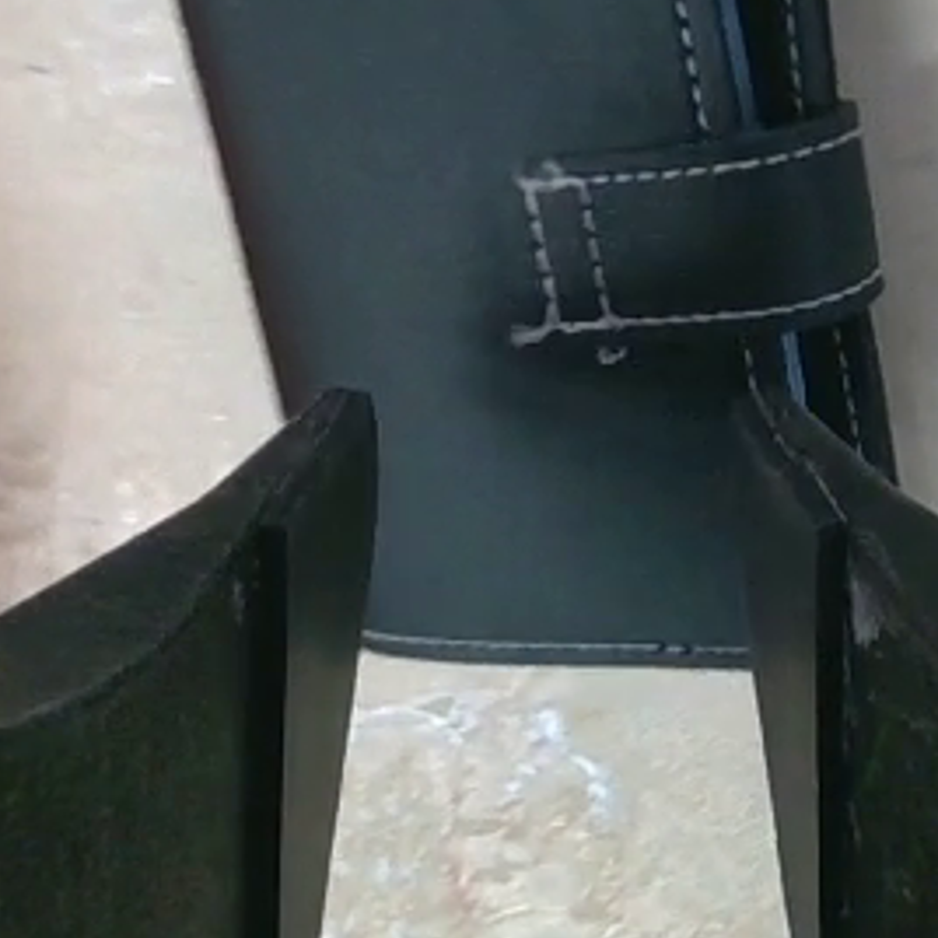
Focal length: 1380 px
> narrower than 10 millimetres, the strap near [736, 236]? Answer yes or no.
No.
> Looking at this photo, what's the depth of the wallet near [544, 148] in mm?
154
> Please estimate how far the wallet near [544, 148] lies from the strap near [736, 236]. [mm]
24
> Please, the length of the strap near [736, 236] in mm?
40
